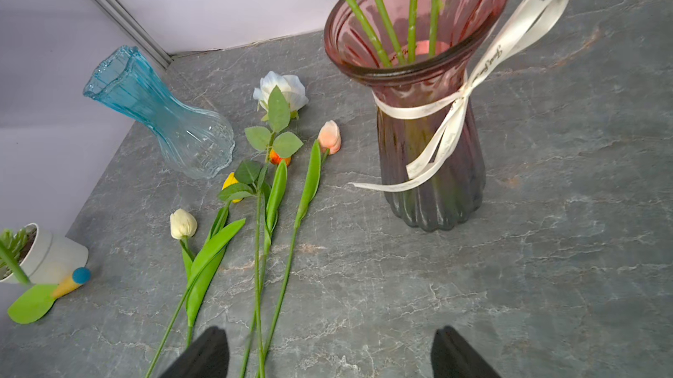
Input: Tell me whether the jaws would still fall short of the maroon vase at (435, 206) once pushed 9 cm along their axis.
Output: Yep.
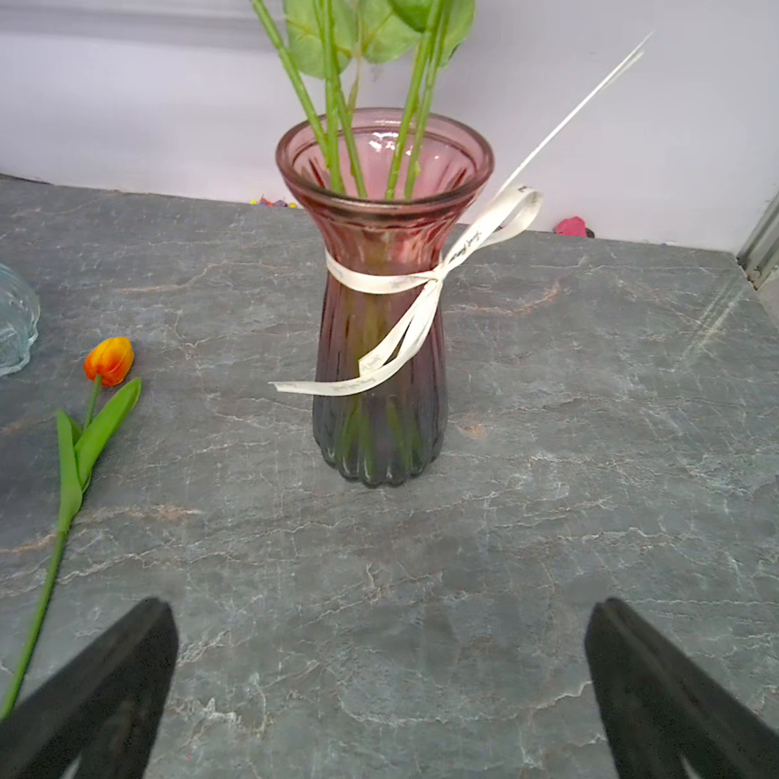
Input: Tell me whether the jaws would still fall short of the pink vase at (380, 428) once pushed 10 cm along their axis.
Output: Yep.
